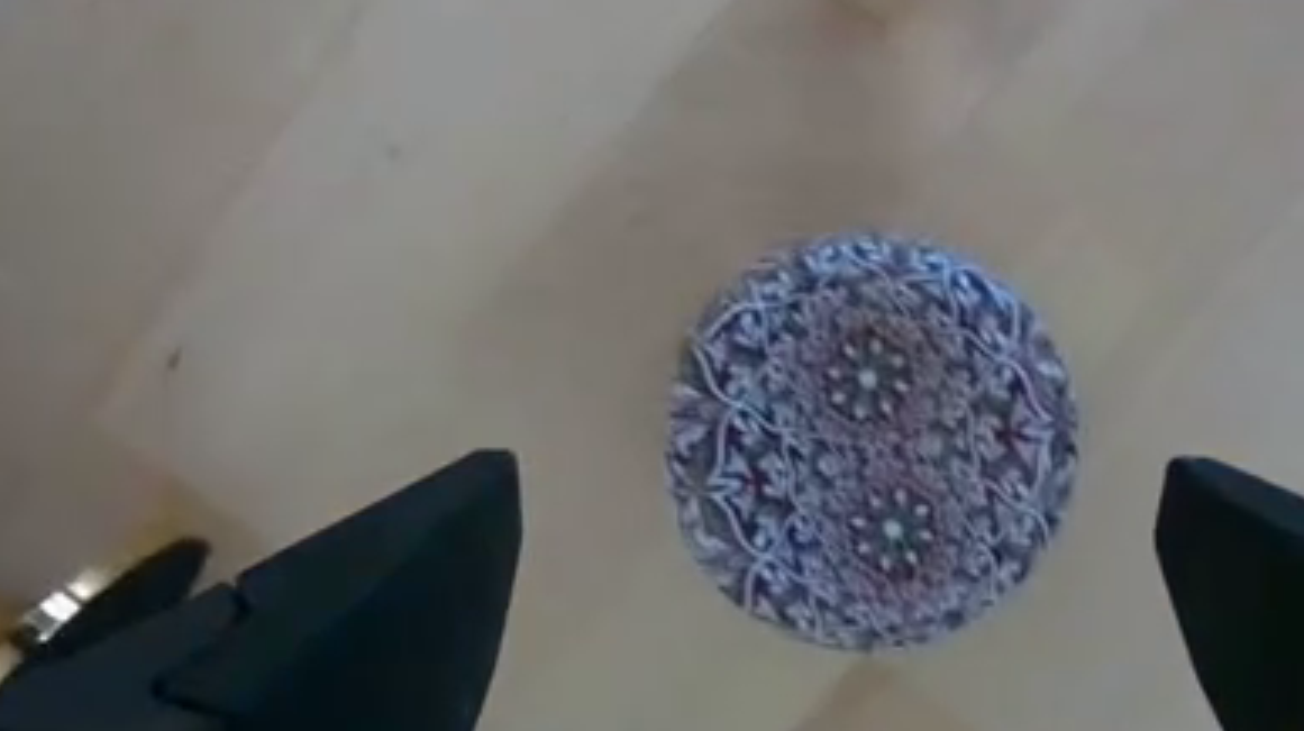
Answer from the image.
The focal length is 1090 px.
object width the patterned ball @ <874, 436> (meters) = 0.061
